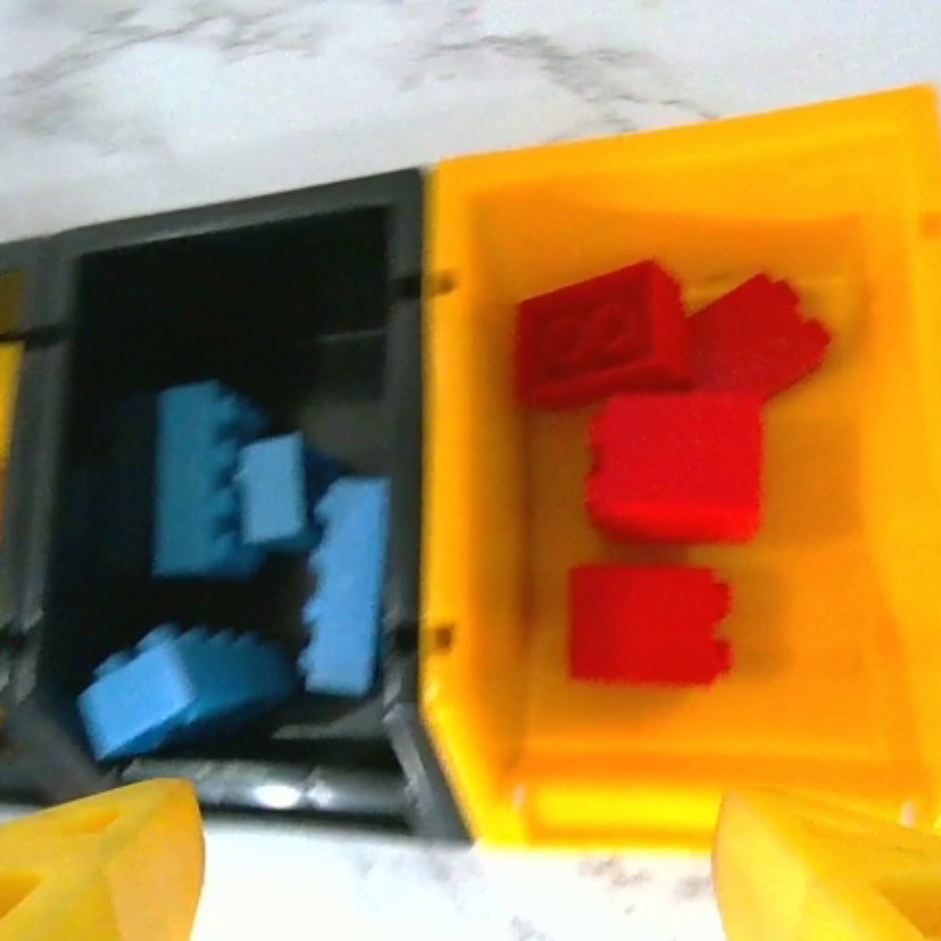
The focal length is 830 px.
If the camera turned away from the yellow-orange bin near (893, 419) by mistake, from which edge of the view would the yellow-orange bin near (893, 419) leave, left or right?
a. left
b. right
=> b
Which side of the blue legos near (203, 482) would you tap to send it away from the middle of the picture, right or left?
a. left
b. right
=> b
